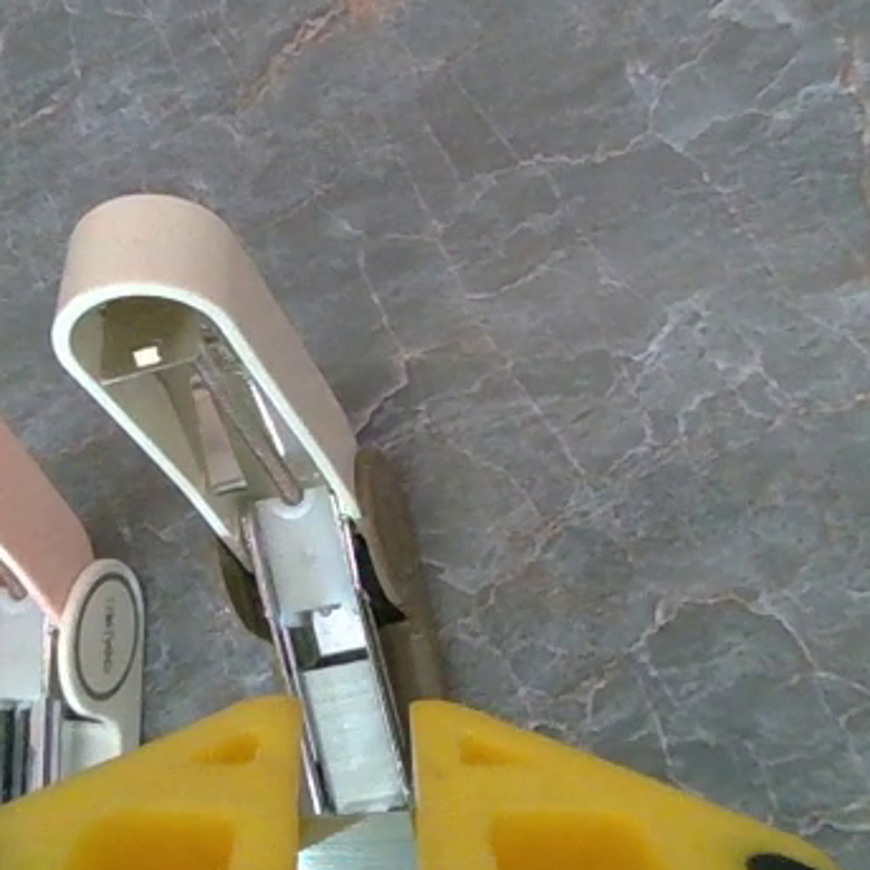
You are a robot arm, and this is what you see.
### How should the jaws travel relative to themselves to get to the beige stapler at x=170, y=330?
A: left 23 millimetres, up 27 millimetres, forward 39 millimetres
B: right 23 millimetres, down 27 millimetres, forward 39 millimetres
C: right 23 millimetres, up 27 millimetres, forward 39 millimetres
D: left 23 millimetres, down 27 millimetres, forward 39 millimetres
A

